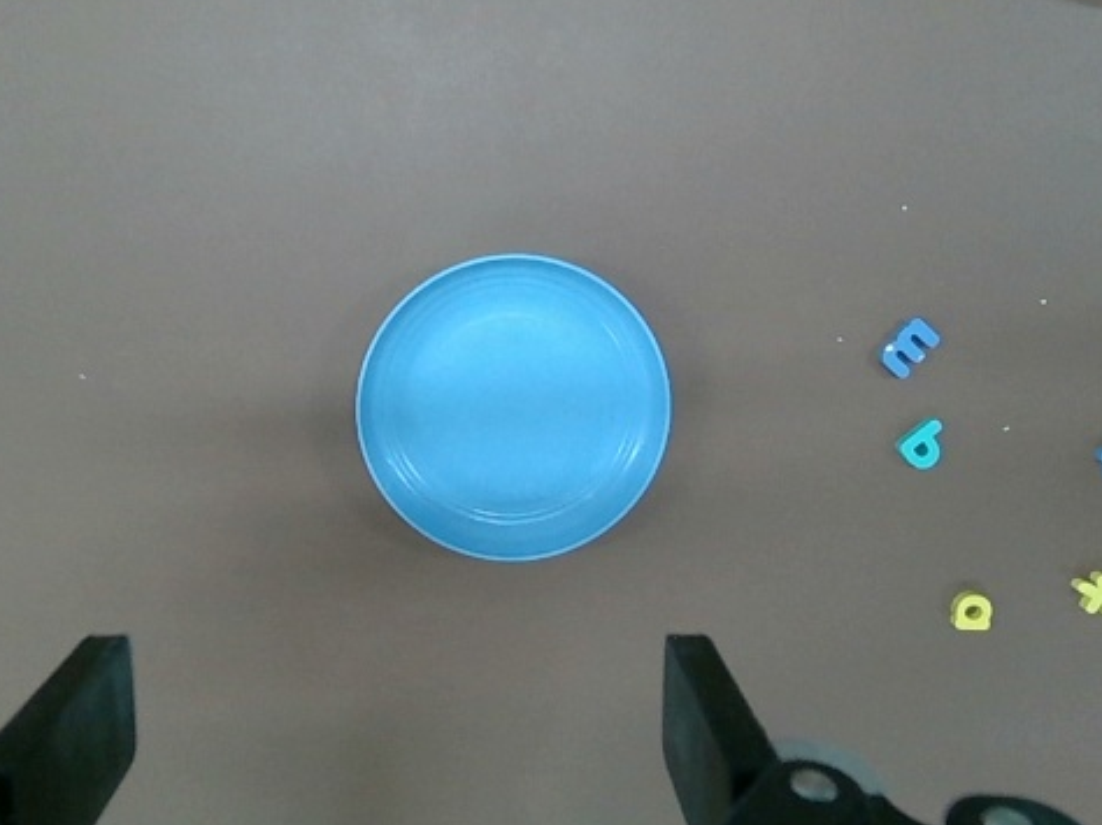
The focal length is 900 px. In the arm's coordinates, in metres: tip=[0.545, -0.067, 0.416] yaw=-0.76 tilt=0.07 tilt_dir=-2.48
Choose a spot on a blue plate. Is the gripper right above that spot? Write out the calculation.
Blue plate: pixel (514, 410)
Going straight down, the gripper lands at: (448, 310)
Offset right in the picture ≈ 0.041 m
Offset up in the picture ≈ -0.065 m
Picture right, in the arm's axes = (cos(yaw), sin(yaw)) = (cos(-0.76), sin(-0.76)) = (0.725, -0.689)
Picture up, in the arm's axes = (-sin(yaw), cos(yaw)) = (0.689, 0.725)
Move = offset right · picture right + offset up · picture up = 0.041 · (0.725, -0.689) + (-0.065) · (0.689, 0.725) = (-0.015, -0.075) m
Target = tip + move = (0.545, -0.067) + (-0.015, -0.075) = (0.530, -0.142) m
Distance to move = √((-0.015)² + (-0.075)²) = 0.076 m
Lined up (within 0.02 m)? 0.076 ≥ 0.02, so no
